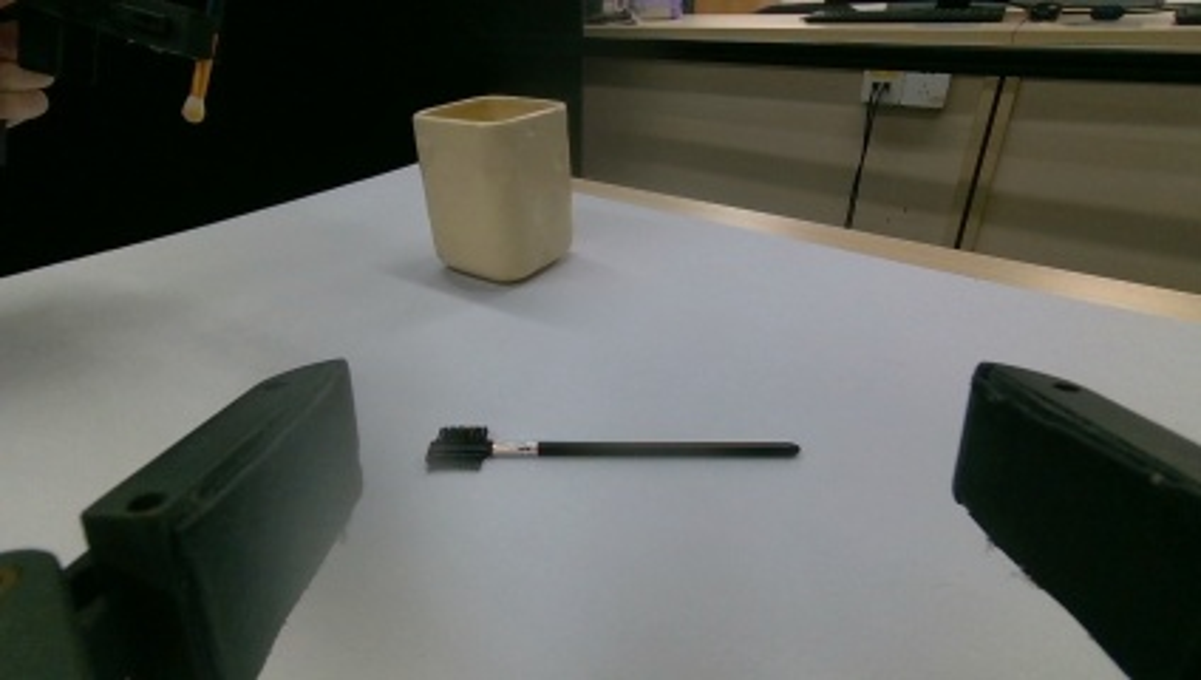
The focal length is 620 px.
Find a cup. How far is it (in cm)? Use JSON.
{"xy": [494, 151], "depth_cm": 37.4}
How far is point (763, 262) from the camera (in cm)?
44.4
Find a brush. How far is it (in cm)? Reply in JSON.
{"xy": [460, 449], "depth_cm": 27.2}
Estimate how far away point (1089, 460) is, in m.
0.07
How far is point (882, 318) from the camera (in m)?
0.37
